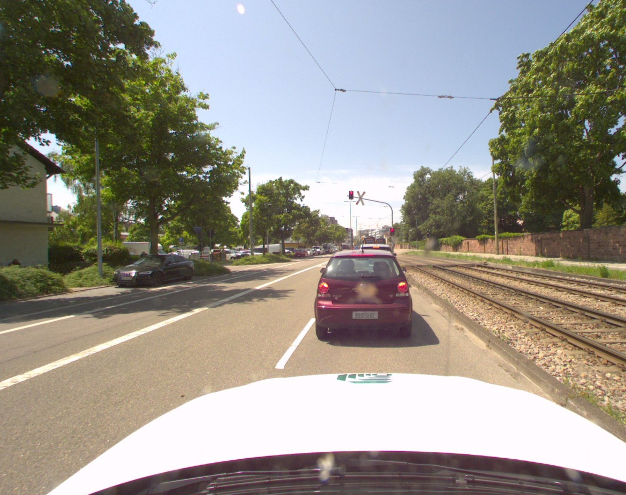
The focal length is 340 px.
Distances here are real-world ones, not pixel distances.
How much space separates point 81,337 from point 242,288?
6.95 meters

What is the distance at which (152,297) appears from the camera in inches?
494

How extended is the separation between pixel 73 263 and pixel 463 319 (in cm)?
2439

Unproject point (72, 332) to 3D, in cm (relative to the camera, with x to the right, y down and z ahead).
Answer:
(-445, 157, 712)

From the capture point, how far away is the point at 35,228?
22.2m

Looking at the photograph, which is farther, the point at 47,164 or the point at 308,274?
the point at 47,164

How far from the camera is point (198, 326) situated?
7.00 metres

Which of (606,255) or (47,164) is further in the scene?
(47,164)

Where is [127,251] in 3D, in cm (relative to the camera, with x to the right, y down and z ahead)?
(-1225, 26, 2498)

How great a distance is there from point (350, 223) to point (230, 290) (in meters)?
53.5

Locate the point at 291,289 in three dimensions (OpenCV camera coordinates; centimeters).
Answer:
(-66, 150, 1233)

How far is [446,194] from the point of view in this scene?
217 feet

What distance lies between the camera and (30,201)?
22.0 meters

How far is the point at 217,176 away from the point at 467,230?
57262mm

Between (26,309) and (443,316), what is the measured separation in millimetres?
11943

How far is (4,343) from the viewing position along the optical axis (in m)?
6.65

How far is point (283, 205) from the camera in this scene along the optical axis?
51.7 meters

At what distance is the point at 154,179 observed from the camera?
20.4 meters

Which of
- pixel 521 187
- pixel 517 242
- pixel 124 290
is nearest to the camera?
pixel 124 290

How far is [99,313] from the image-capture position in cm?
941

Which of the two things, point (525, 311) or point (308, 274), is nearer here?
point (525, 311)

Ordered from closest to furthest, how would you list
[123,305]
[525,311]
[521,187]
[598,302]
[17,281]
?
[525,311], [598,302], [123,305], [17,281], [521,187]

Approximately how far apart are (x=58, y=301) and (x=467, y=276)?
15923 millimetres
